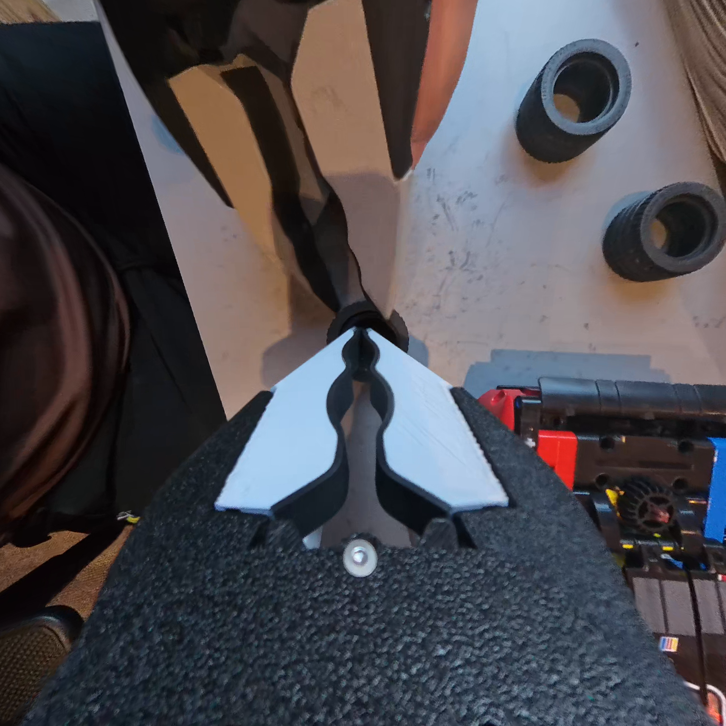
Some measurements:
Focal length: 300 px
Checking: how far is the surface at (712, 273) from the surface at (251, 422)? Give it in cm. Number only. 24.5
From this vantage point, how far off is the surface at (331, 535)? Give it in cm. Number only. 18.3
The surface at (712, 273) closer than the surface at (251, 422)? no
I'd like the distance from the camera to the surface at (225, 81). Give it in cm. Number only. 9.4
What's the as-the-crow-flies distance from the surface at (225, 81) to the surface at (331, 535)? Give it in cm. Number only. 21.2
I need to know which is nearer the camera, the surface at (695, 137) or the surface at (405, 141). surface at (405, 141)
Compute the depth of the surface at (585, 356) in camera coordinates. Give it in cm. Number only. 17.2
